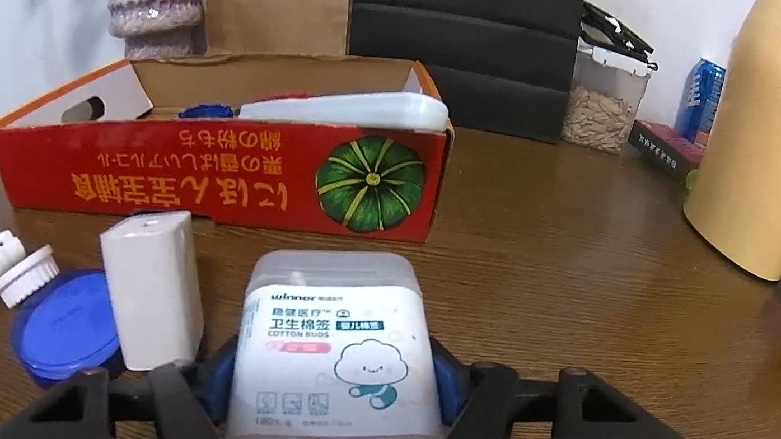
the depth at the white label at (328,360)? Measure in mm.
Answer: Approx. 107 mm.
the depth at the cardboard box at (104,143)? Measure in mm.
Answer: Approx. 222 mm.
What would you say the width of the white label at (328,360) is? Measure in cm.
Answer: Approx. 5.3 cm.
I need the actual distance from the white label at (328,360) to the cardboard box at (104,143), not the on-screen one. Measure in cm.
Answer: Approx. 20.4 cm.
